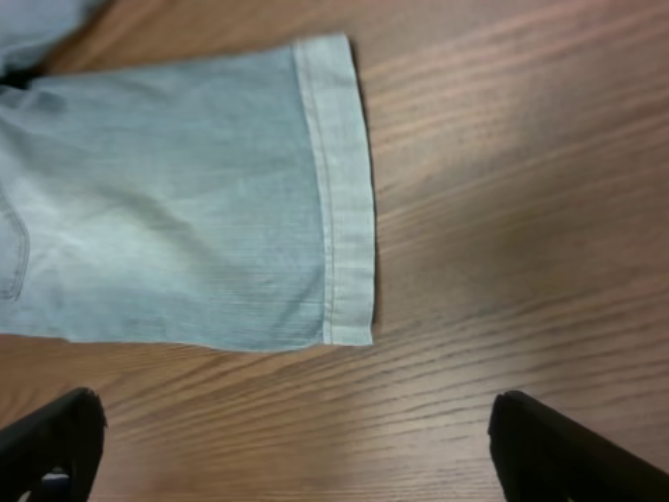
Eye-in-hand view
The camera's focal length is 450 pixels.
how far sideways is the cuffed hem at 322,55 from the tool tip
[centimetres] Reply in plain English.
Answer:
1.5 centimetres to the right, more or less.
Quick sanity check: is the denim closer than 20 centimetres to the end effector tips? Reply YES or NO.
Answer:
NO
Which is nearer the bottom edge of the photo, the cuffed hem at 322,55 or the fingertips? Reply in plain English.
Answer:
The fingertips are closer to the bottom edge than the cuffed hem at 322,55.
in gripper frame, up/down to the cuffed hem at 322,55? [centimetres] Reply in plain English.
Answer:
Go 6.4 centimetres up.
